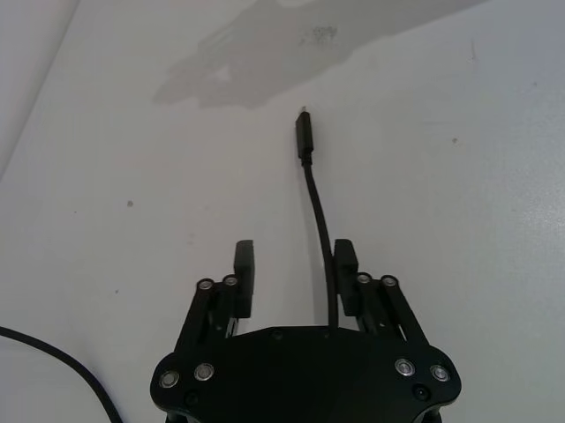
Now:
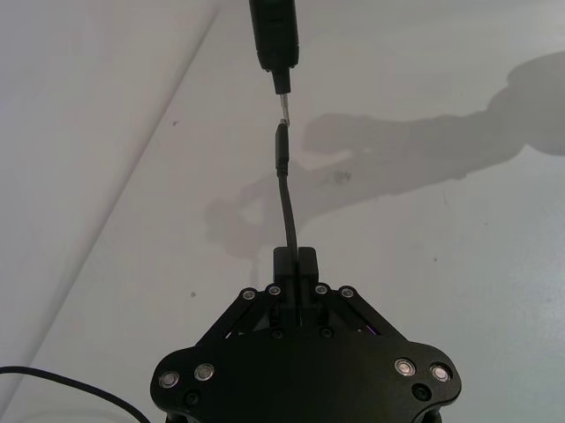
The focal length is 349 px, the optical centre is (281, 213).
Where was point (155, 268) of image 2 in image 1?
[76, 167]
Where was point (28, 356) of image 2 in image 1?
out of view
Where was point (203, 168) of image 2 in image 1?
[139, 36]
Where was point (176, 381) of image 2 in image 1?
on the gripper
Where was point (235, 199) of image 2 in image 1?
[179, 73]
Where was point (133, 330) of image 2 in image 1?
[47, 246]
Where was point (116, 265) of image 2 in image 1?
[29, 167]
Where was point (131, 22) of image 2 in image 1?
out of view
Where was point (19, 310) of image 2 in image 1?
out of view
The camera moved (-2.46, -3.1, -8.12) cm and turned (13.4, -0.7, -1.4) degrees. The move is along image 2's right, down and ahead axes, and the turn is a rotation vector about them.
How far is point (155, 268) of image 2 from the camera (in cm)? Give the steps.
Match in image 1: (76, 167)
Lens distortion: small
Corrected for the turn = (76, 167) rotated by (-13.4, 0.7, 1.4) degrees = (83, 244)
Disparity in x = 83 - 155 = -72 px
Pixels from centre = 83 - 281 = -198 px
Depth = (focal length * move right - pixels from centre * move ahead) / disparity = (349 * (-2.46) - (-198) * (-8.12)) / (-72) = (-858.54 - 1607.76) / (-72) = -2466.3 / (-72) = 34.3 cm
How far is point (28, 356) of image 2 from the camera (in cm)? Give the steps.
Match in image 1: out of view, so can't triangulate
Depth by eye ≈ 32.3 cm
